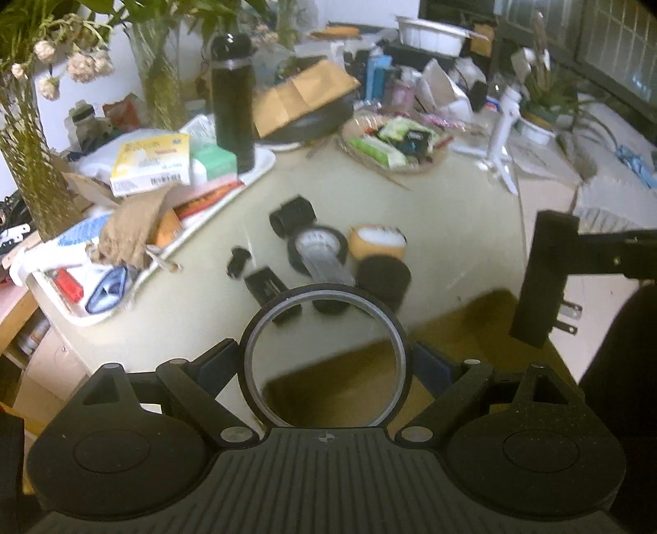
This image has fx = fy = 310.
The camera depth at the point at (x=82, y=333) is 27.2 cm.
The depth of the point at (x=393, y=144) is 56.9 cm.
Along the camera's viewing axis, the point at (x=398, y=164) is 50.7 cm out.
Seen from the camera, the point at (x=493, y=281) lies at a depth of 36.3 cm.
